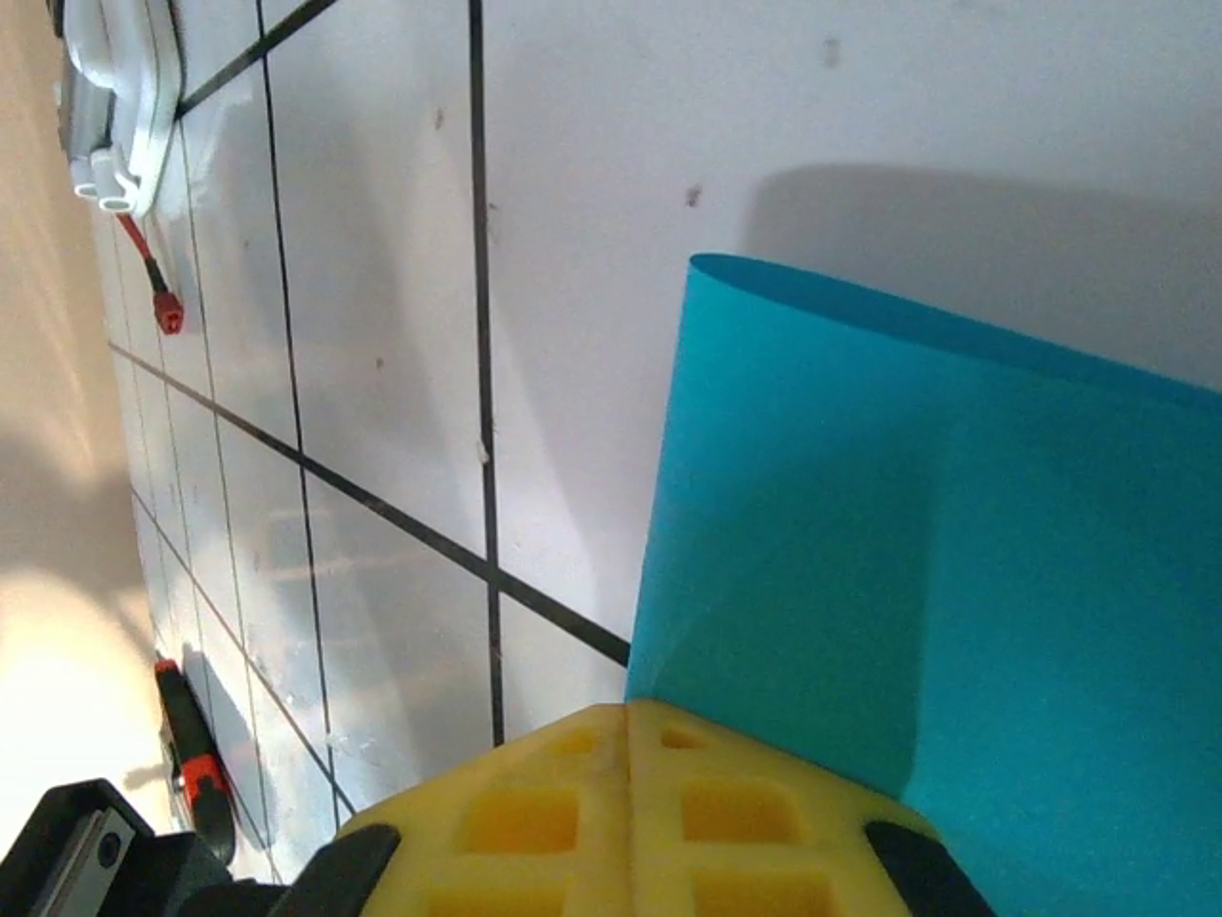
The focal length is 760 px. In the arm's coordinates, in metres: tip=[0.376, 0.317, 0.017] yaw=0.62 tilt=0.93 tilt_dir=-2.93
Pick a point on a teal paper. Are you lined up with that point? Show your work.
Teal paper: pixel (936, 553)
Spot straight below the gripper: (661, 730)
Offset right in the image ≈ 0.039 m
Offset up in the image ≈ 0.032 m
Image right, in the arm's axes = (cos(yaw), sin(yaw)) = (cos(0.62), sin(0.62)) = (0.814, 0.581)
Image up, in the arm's axes = (-sin(yaw), cos(yaw)) = (-0.581, 0.814)
Move = offset right * image right + offset up * image up = 0.039 * (0.814, 0.581) + 0.032 * (-0.581, 0.814) = (0.013, 0.049) m
Target = tip + move = (0.376, 0.317) + (0.013, 0.049) = (0.389, 0.366) m
Distance to move = sqrt(0.013^2 + 0.049^2) = 0.051 m
Lined up (within 0.02 m)? 0.051 >= 0.02, so no
